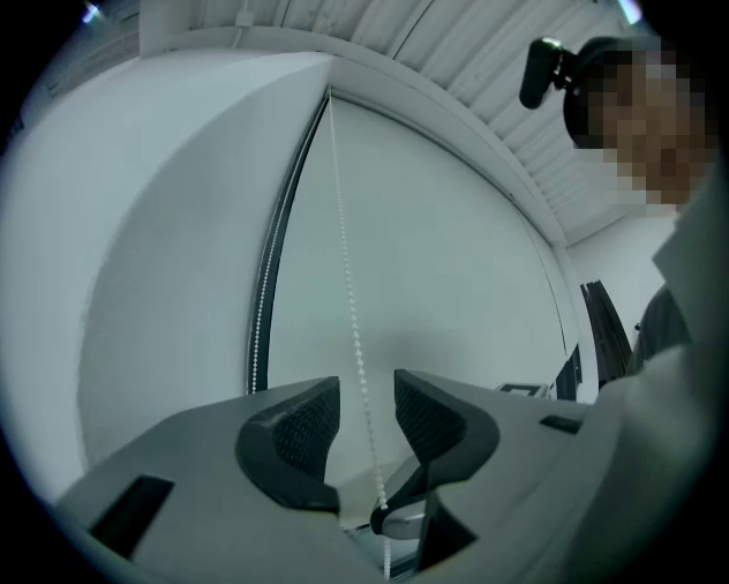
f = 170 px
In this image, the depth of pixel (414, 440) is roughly 6.9 cm.
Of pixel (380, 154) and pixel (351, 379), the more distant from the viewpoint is pixel (380, 154).
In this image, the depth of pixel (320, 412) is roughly 7.1 cm.
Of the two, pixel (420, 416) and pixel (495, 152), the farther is pixel (495, 152).
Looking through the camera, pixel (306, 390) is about 7.4 cm away.
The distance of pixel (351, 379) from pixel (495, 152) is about 162.5 cm.
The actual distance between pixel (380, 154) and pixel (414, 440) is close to 63.4 cm.
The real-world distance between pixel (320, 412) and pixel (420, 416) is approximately 4.6 cm.
